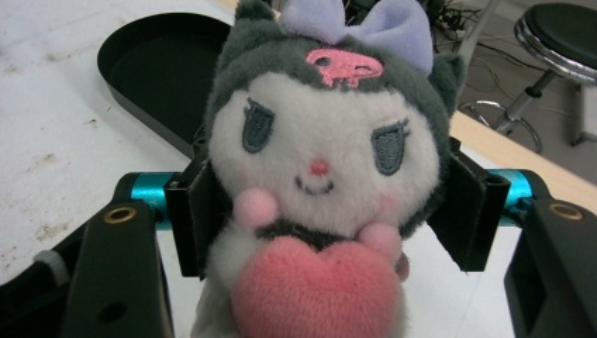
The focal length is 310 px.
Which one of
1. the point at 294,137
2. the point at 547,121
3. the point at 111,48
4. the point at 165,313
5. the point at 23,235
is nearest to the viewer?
the point at 165,313

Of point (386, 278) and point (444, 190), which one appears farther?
point (444, 190)

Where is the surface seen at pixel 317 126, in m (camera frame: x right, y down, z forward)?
(0.004, -0.010, 0.070)

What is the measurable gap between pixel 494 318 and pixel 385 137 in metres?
0.241

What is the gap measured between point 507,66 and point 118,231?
1953 mm

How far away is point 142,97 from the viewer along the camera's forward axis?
32.5cm

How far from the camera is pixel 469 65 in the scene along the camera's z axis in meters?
1.533

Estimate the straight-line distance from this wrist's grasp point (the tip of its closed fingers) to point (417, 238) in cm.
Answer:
18.8

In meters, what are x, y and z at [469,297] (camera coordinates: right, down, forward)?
(0.136, 0.102, 0.240)

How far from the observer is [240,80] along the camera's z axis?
77 mm

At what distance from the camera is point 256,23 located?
3.34 inches

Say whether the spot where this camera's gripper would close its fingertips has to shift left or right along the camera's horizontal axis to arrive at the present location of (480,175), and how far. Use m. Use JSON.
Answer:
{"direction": "right", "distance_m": 0.039}

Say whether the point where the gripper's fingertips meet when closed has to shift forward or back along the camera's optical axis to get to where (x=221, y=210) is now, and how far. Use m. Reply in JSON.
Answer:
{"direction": "back", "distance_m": 0.026}

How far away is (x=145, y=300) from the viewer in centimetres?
4.8

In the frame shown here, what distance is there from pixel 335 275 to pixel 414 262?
219 millimetres

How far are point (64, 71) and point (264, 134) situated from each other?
37.9cm

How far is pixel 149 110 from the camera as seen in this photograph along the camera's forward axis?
0.315 meters

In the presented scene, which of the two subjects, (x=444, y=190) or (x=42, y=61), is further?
(x=42, y=61)

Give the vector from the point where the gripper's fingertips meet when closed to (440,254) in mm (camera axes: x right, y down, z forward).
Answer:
(112, 66, 146)

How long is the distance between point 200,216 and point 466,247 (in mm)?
72

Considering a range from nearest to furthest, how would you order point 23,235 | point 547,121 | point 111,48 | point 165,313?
1. point 165,313
2. point 23,235
3. point 111,48
4. point 547,121

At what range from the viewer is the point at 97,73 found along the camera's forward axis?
0.341 metres

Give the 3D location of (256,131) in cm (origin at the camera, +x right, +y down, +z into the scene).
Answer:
(-1.0, -0.9, 7.4)

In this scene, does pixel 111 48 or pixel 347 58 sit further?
pixel 111 48

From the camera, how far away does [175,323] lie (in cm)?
20.8

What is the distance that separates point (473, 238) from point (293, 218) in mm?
49

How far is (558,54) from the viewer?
73.0 cm
